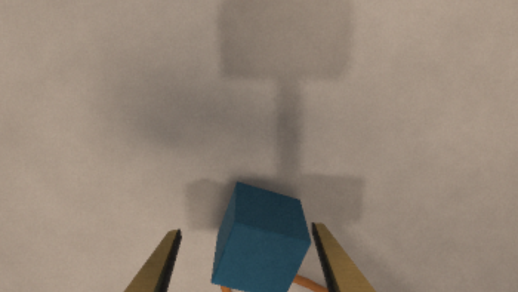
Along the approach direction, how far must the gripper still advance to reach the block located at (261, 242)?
2.2 cm
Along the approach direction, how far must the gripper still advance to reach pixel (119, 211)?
6.9 cm
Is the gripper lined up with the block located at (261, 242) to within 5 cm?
yep
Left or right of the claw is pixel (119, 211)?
left
